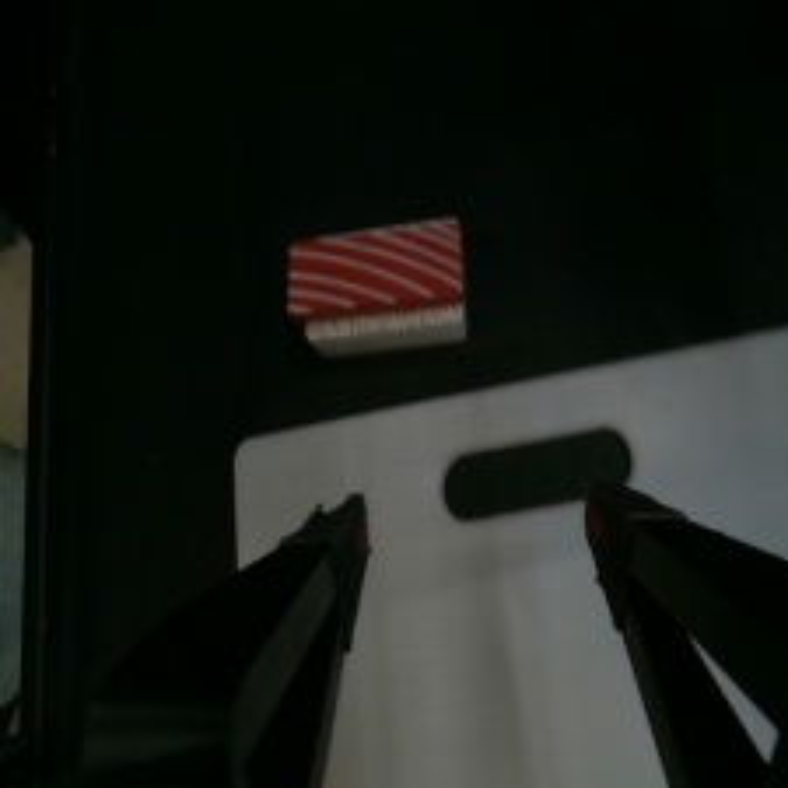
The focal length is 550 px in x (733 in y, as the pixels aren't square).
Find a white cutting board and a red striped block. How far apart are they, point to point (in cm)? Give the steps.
White cutting board: at (562, 667), depth: about 23.2 cm
Red striped block: at (376, 288), depth: about 24.6 cm
Offset in the image plane: about 14.6 cm
Depth offset = 24.6 - 23.2 = 1.4 cm
Straight-line distance = sqrt(offset in the image plane^2 + depth offset^2) = sqrt(14.6^2 + 1.4^2) = 14.7 cm
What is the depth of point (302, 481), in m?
0.260
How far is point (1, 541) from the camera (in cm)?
26.6
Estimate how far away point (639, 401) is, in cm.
25.0
